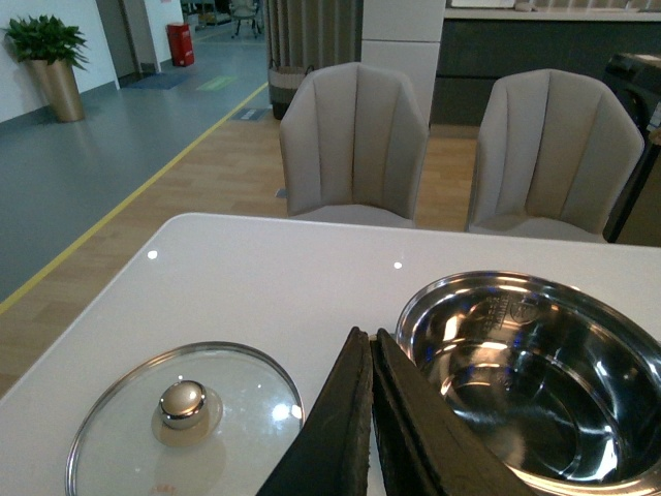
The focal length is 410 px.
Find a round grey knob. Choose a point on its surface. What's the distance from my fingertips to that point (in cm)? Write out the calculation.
Where the fingertips would meet: at (365, 341), depth ≈ 10.2 cm
Round grey knob: at (184, 398), depth ≈ 40.5 cm
Ahead = object depth − fingertip depth = 40.5 − 10.2 = 30.3 cm
Right of the fingertips ≈ -15.2 cm
Down from the fingertips ≈ 12.1 cm
Straight-line distance = √(ahead² + right² + down²) = √(30.3² + (-15.2)² + 12.1²) = 36.0 cm
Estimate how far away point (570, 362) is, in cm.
42.5
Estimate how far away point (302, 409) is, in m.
0.46
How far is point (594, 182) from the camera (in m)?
1.32
